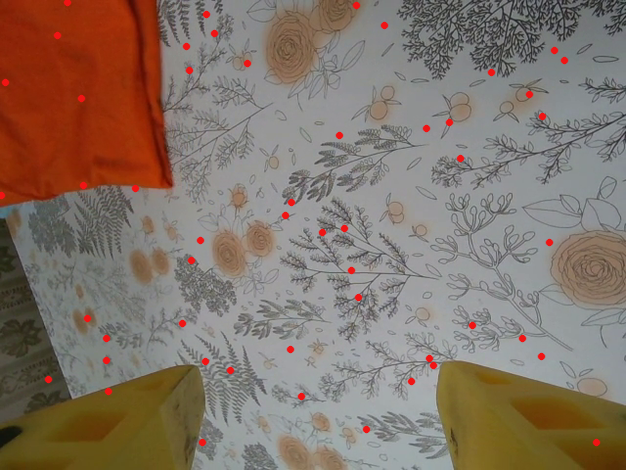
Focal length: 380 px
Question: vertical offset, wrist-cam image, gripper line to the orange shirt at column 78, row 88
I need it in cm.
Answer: up 4.4 cm

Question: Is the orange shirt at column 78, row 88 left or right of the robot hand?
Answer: left

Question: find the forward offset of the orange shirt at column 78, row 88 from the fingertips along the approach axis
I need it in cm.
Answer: about 33.9 cm

